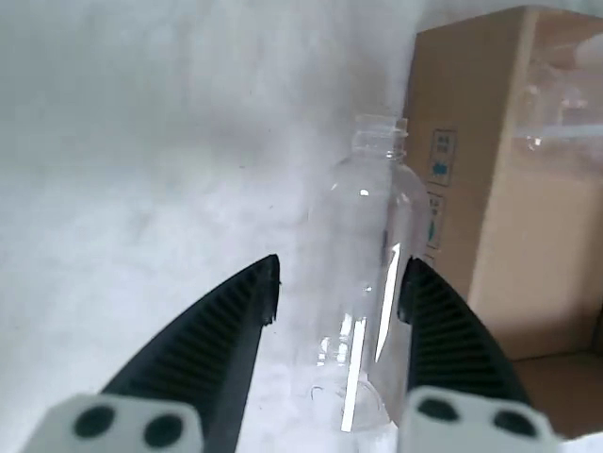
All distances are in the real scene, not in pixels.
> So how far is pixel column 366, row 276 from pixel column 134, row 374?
Around 11.8 centimeters
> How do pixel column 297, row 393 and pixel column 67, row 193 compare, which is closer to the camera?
Pixel column 67, row 193
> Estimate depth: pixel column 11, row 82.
Around 13.1 centimeters
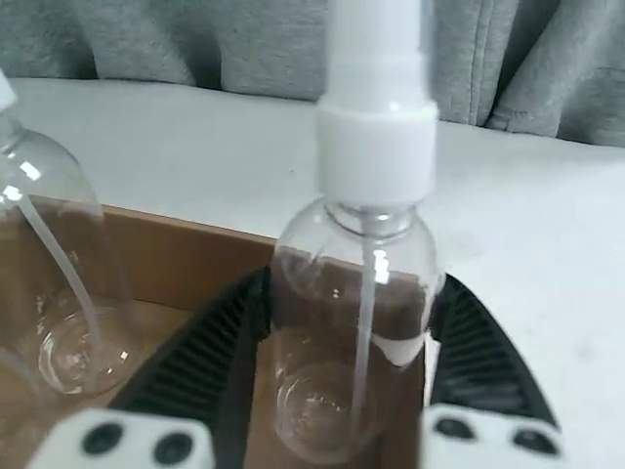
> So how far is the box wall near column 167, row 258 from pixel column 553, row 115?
Around 26.7 centimeters
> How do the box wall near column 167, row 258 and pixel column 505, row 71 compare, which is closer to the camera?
The box wall near column 167, row 258
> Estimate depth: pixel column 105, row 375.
Around 16.6 centimeters
